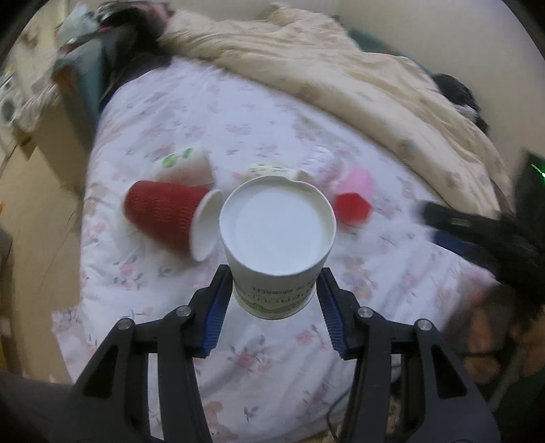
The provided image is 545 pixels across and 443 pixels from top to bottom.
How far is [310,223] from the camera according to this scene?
9.2 cm

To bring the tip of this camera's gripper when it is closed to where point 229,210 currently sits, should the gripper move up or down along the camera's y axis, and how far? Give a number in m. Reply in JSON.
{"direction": "up", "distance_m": 0.039}

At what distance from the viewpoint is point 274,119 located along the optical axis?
1.447 feet

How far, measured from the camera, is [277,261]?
0.268ft

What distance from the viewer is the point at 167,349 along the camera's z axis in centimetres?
5.3

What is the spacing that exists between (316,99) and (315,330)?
510 mm

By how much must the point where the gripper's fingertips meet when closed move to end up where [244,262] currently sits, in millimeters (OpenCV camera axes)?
(-11, -18, -50)

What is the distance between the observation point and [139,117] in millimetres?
353

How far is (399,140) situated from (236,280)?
0.489 metres

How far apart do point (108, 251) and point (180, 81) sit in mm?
512

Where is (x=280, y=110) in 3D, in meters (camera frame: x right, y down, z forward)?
(0.016, -0.265, 0.466)

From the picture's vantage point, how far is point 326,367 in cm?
19.7

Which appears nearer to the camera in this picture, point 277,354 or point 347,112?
point 277,354

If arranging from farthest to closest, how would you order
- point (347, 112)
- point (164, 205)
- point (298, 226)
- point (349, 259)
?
point (347, 112), point (349, 259), point (164, 205), point (298, 226)

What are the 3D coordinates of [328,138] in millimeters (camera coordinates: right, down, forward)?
(122, -177, 432)

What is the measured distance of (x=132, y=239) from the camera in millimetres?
237

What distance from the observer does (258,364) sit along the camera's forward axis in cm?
19.5

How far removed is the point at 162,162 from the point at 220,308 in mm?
242

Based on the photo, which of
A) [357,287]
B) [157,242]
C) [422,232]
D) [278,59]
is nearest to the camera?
[157,242]

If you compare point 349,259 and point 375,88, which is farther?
point 375,88

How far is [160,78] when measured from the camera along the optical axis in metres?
0.466

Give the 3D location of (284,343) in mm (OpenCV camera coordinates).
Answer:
(13, 147, 216)

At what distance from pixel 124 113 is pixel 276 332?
52.3cm

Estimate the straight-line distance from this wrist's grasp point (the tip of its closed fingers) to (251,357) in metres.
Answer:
0.142

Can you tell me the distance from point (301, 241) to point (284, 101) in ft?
1.679

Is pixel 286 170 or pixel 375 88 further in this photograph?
pixel 375 88

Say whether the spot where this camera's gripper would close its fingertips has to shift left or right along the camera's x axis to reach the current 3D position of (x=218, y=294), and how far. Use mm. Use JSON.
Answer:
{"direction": "left", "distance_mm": 25}
